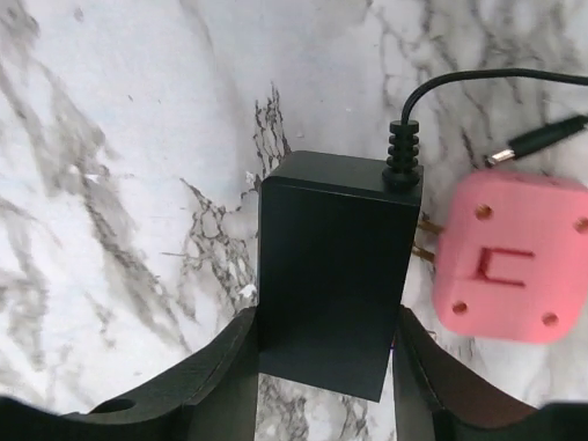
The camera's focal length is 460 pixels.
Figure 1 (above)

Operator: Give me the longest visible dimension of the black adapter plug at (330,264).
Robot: 7.9 cm
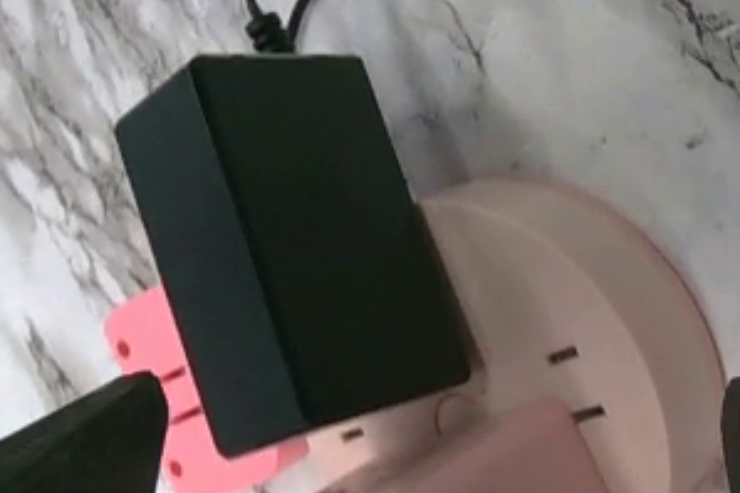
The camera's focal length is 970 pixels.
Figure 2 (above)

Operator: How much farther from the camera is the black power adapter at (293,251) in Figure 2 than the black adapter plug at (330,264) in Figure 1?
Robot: 4.1 cm
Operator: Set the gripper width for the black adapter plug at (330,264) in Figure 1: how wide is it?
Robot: 4.5 cm
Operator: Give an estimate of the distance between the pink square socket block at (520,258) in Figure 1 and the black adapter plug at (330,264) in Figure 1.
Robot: 7.7 cm
